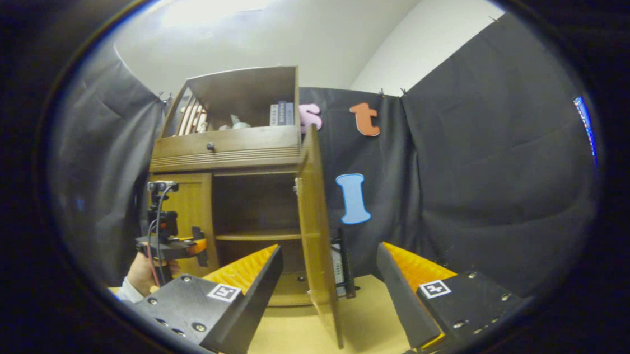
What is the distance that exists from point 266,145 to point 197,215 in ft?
1.110

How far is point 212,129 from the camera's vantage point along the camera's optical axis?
92.1cm

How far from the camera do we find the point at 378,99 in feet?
3.918

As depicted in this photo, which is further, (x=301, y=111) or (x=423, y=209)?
(x=301, y=111)

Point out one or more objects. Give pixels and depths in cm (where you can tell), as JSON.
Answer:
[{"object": "small dark rack", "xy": [348, 273], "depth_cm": 60.1}, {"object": "floor", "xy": [299, 341]}, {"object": "open hutch", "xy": [243, 98], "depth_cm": 88.9}]

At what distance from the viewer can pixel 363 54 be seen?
1.802 meters

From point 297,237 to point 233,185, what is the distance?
0.365 metres

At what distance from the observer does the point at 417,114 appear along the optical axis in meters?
1.006

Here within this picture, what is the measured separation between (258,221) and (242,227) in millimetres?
109

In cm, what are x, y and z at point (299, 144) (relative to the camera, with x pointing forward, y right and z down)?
(57.0, -5.2, -12.1)

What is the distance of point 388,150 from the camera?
3.388 feet

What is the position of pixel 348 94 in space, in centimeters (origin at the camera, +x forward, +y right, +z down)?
(117.7, 23.5, -69.4)

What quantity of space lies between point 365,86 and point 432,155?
157.7cm

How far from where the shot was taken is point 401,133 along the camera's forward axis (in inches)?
41.42

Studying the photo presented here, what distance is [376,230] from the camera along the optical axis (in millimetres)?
897

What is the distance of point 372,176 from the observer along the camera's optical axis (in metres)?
1.000

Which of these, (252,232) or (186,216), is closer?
(186,216)
